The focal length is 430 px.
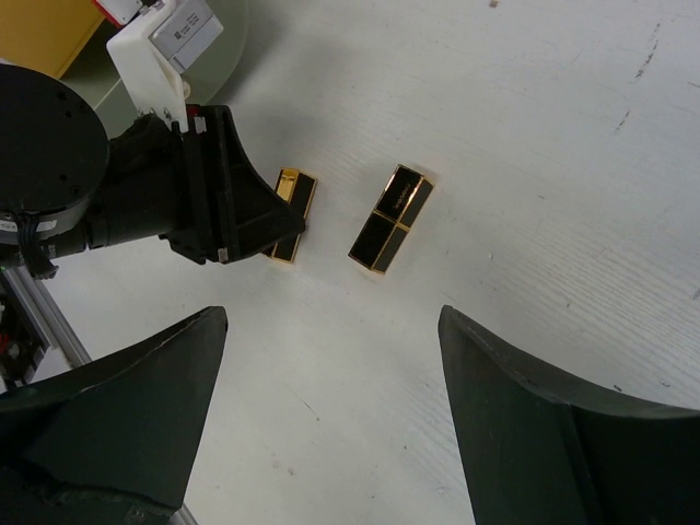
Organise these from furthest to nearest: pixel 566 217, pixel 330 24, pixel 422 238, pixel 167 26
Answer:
pixel 330 24
pixel 422 238
pixel 566 217
pixel 167 26

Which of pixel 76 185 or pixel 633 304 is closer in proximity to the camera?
pixel 76 185

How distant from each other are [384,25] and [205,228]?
8.86 inches

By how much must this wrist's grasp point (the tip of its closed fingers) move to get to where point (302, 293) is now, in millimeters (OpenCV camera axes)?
(-33, 3, 199)

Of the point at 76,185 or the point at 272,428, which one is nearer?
the point at 76,185

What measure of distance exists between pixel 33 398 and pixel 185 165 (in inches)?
7.73

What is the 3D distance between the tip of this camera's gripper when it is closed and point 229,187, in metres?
0.142

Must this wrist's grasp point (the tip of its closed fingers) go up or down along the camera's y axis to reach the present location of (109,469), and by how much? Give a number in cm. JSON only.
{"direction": "down", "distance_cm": 2.0}

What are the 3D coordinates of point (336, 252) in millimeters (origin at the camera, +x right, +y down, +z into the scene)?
(-11, -13, 338)

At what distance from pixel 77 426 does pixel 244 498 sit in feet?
1.079

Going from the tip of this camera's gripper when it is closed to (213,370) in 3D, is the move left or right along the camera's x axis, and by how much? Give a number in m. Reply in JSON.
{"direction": "left", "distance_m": 0.038}

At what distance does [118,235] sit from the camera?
0.239 meters

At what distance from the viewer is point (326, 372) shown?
32.7cm

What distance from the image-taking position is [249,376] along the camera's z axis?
0.364 metres

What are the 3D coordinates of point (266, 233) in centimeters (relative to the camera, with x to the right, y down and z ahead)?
(-5.9, -2.5, 30.1)

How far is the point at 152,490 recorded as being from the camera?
9.5 cm

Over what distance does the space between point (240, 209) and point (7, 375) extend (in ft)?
1.694

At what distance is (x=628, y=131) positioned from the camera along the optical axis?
248mm

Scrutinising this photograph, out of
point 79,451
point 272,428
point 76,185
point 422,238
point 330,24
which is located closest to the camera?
point 79,451

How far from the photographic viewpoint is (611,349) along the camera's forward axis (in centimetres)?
23.7

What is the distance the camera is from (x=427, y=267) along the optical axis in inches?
11.75

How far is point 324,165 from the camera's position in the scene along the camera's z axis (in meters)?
0.356

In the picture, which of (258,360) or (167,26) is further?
(258,360)

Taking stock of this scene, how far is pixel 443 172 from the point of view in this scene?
30.2 cm

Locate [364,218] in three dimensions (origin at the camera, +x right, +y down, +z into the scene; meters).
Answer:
(0.011, -0.039, 0.329)

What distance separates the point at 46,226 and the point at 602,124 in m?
0.297

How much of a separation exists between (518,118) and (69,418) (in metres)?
0.291
